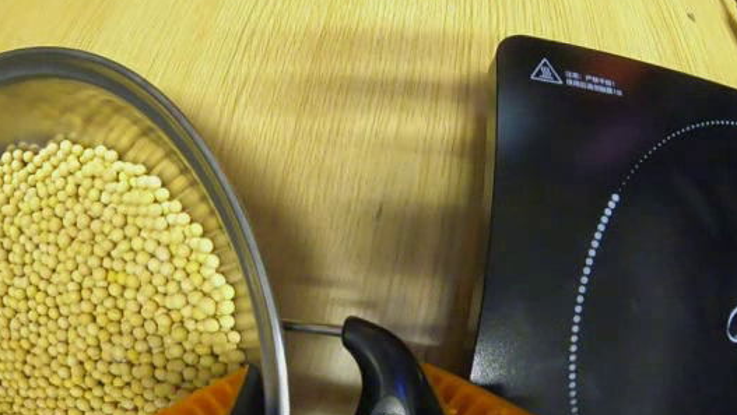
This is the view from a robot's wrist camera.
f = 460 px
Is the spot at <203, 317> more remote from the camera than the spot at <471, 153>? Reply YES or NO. NO.
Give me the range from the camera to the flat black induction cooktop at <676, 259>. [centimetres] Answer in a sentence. The flat black induction cooktop at <676, 259> sits about 14.1 cm away.
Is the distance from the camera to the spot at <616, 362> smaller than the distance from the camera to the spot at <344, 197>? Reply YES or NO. YES.
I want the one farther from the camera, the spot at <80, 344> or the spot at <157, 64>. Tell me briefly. The spot at <157, 64>.
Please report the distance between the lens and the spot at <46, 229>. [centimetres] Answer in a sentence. The depth is 17.4 cm.
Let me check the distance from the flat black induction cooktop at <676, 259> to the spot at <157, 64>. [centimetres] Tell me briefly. Best guess: 28.1 cm.
